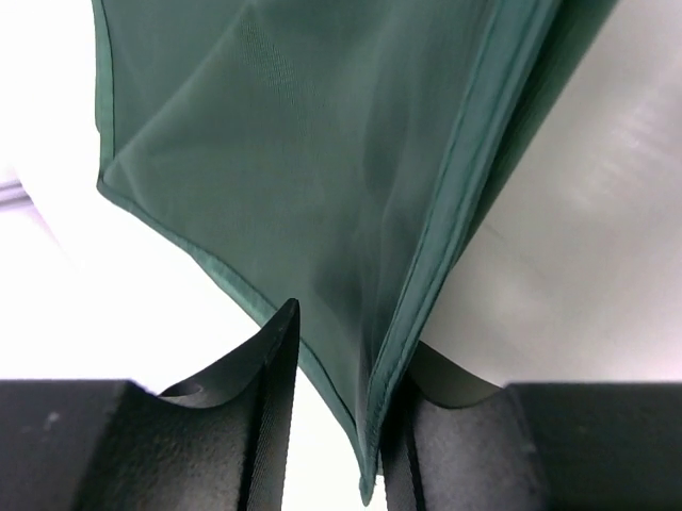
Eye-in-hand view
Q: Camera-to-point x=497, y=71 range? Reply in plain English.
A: Somewhere near 8.5 cm.
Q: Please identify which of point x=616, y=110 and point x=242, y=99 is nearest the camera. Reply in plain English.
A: Should be point x=616, y=110.
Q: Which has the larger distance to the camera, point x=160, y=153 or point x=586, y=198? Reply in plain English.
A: Point x=160, y=153, it's more distant.
